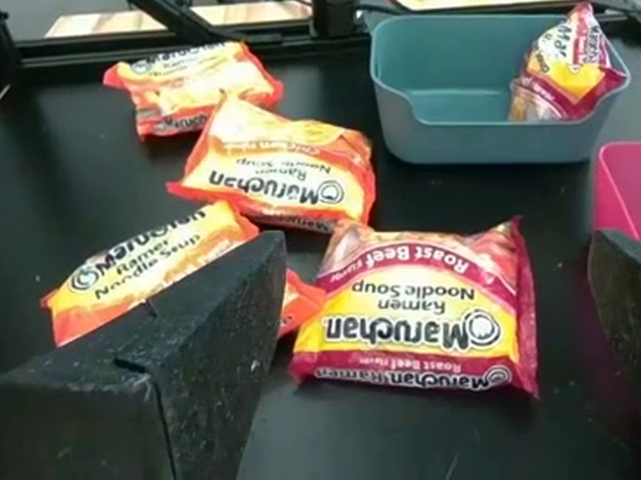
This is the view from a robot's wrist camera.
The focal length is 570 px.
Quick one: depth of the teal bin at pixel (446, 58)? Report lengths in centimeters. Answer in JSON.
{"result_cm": 53.8}
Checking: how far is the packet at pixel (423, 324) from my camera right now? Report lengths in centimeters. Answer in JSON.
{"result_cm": 30.6}
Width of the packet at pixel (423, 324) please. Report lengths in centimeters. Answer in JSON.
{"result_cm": 11.9}
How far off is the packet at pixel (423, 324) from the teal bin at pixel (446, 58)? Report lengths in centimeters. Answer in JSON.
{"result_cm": 29.9}
